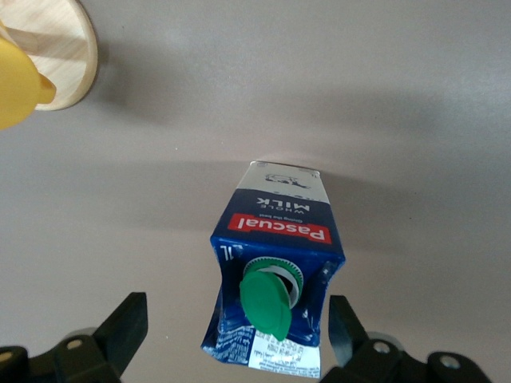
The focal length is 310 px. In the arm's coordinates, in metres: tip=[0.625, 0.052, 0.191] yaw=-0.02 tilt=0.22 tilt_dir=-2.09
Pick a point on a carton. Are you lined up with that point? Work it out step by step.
Carton: at (276, 286)
Where the gripper would land: (238, 310)
Gap right in the picture ≈ 0.022 m
Gap up in the picture ≈ 0.023 m
Picture right, in the arm's axes = (cos(yaw), sin(yaw)) = (cos(-0.02), sin(-0.02)) = (1.000, -0.020)
Picture up, in the arm's axes = (-sin(yaw), cos(yaw)) = (0.020, 1.000)
Move = gap right · picture right + gap up · picture up = 0.022 · (1.000, -0.020) + 0.023 · (0.020, 1.000) = (0.022, 0.023) m
Target = tip + move = (0.625, 0.052) + (0.022, 0.023) = (0.647, 0.075) m
Length of the move = √(0.022² + 0.023²) = 0.032 m
Lined up (within 0.02 m)? 0.032 ≥ 0.02, so no
